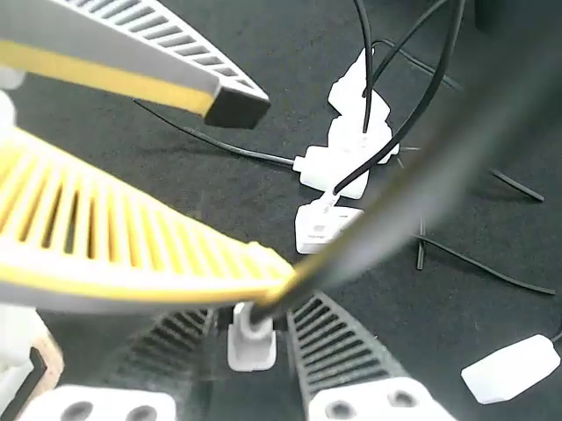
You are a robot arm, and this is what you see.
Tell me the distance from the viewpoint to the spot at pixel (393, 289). 26.5 centimetres
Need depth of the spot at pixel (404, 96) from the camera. 34.9 centimetres
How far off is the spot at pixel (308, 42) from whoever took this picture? 37.2 centimetres
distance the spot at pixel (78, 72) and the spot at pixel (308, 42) 30.6 centimetres
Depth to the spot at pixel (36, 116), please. 30.7 centimetres
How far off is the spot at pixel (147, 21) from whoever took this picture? 10.0 centimetres
